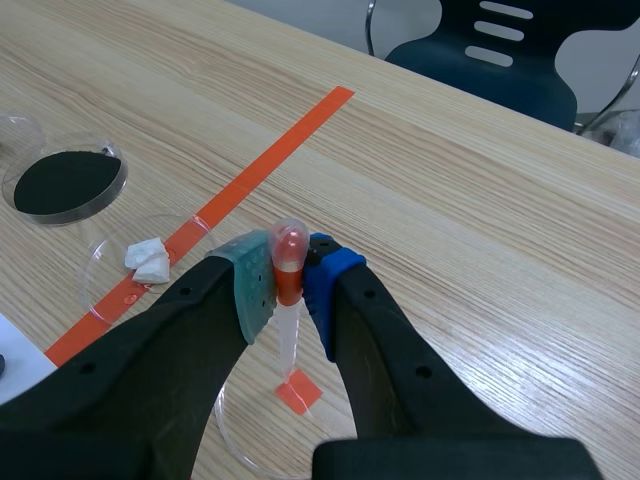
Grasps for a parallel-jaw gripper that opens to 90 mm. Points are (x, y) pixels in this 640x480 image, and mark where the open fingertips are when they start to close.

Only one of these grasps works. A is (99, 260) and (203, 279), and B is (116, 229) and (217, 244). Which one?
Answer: A

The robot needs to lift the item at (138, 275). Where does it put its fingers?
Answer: [[118, 288], [184, 244]]

